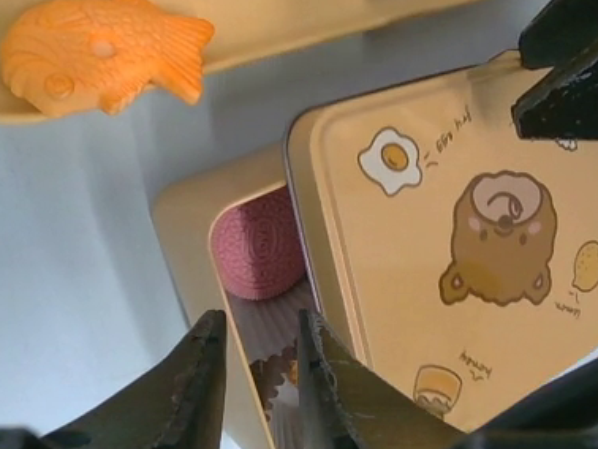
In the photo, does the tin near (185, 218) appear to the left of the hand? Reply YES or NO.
YES.
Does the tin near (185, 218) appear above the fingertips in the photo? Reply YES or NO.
YES.
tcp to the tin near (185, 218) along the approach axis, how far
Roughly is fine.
About 4 centimetres.
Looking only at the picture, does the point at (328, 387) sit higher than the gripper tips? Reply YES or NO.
NO.
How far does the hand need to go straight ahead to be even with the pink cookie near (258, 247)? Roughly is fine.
About 5 centimetres.
